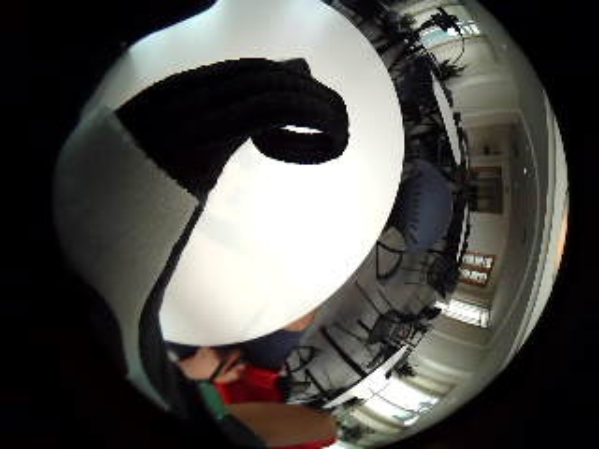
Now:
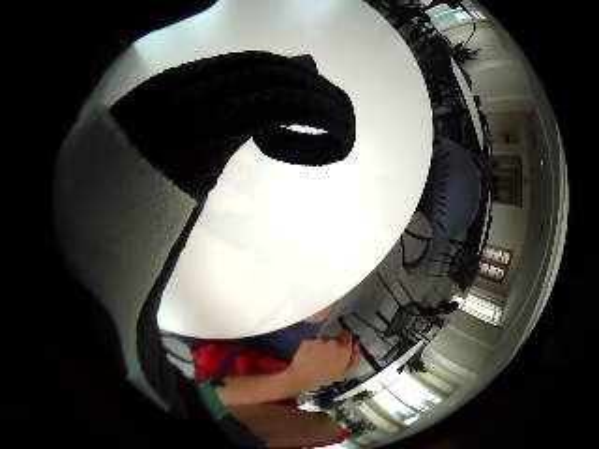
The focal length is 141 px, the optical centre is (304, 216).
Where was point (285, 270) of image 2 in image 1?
[265, 289]
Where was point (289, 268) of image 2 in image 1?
[268, 288]
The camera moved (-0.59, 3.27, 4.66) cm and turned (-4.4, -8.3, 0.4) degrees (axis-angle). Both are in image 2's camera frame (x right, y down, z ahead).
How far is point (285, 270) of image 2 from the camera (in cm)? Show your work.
In image 1: (265, 289)
Lens distortion: too large to triangulate
Estimated depth ≈ 18.1 cm
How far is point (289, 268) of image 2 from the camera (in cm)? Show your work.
In image 1: (268, 288)
Lens distortion: too large to triangulate
Estimated depth ≈ 18.2 cm
